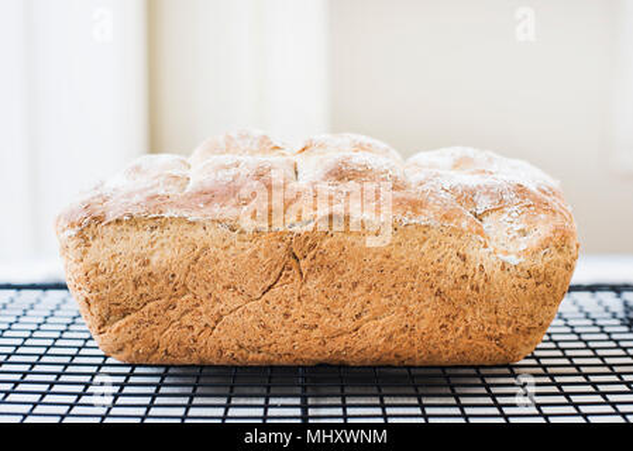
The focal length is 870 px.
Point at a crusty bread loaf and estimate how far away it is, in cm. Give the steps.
Pixel: (319, 254)
Edges: (65, 258), (577, 254)
Size in pixels = sqrt((577 - 65)^2 + (258 - 254)^2) = 512 px
Actual size ≈ 22.5 cm
Distance from the camera = focal length * actual size / size in pixels = 870 * 22.5 / 512 = 38.2 cm
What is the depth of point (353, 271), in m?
0.379
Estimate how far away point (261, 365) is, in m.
0.394
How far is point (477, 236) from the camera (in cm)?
37.7
